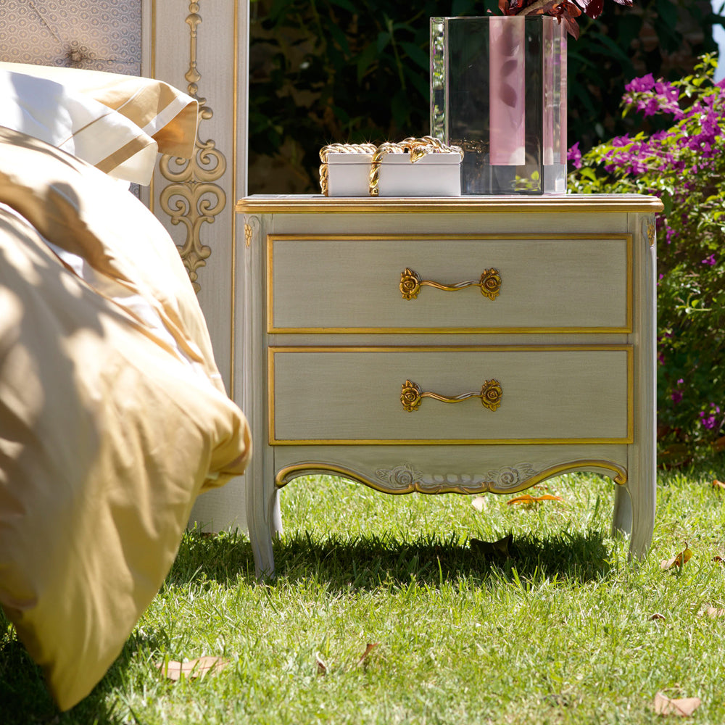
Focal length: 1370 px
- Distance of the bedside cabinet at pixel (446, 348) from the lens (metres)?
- 1.886 metres
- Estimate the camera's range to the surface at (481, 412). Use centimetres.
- 189.3 centimetres
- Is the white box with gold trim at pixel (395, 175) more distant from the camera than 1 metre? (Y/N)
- Y
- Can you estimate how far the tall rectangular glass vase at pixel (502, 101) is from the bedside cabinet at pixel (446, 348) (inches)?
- 15.0 inches
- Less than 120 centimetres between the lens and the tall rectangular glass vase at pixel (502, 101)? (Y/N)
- N
